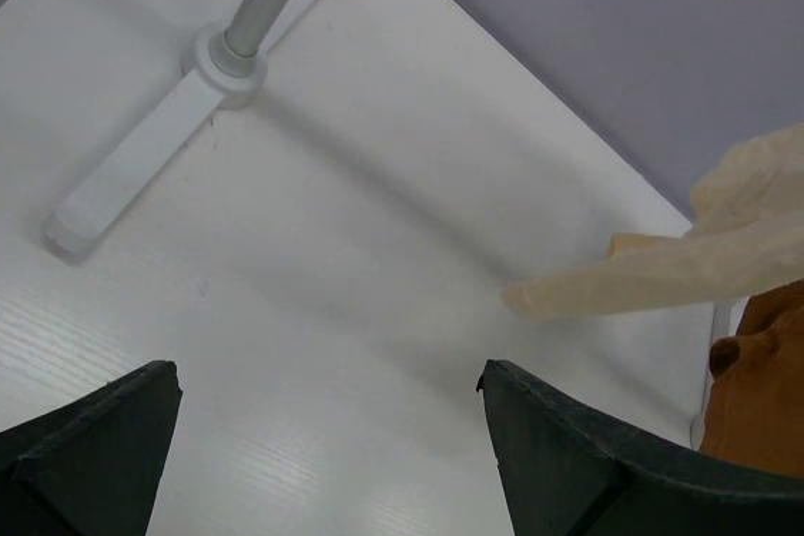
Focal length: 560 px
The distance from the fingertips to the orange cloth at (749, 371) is thirty-four centimetres.
